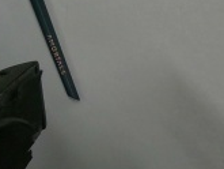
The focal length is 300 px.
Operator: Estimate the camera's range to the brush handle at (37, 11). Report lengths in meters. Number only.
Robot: 0.17
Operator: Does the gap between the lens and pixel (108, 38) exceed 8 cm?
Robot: Yes.
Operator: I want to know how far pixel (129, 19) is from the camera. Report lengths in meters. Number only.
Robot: 0.17
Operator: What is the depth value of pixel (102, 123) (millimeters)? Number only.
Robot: 164
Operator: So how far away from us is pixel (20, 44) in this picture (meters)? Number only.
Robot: 0.17
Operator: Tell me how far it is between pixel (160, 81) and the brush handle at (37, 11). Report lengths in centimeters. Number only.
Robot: 8
